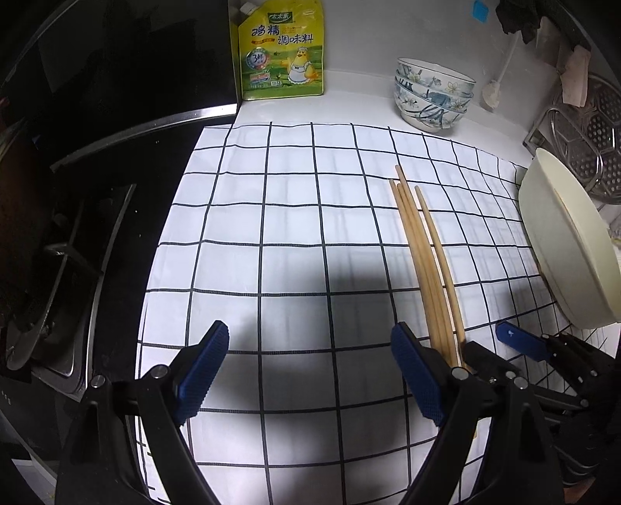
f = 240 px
(1) Figure out whether pixel (339, 416) or pixel (411, 327) is nearer the camera. Answer in JSON.
Solution: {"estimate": "pixel (339, 416)"}
(2) How far back from the lens is pixel (469, 269)? I need it in mm. Answer in JSON.
Solution: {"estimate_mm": 182}
(3) What is the distance between the camera and pixel (235, 353)? I need it in mm. Answer in JSON.
Solution: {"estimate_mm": 139}
(4) what is distance of pixel (332, 384) to the camera
I need it in mm. Answer in JSON.
Solution: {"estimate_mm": 136}
(5) Work out whether pixel (304, 337) or pixel (311, 165) is the more distant one. Answer in JSON.
Solution: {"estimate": "pixel (311, 165)"}
(6) Pixel (235, 353) from pixel (339, 416), distance? I need it in mm. Answer in JSON.
Solution: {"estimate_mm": 78}
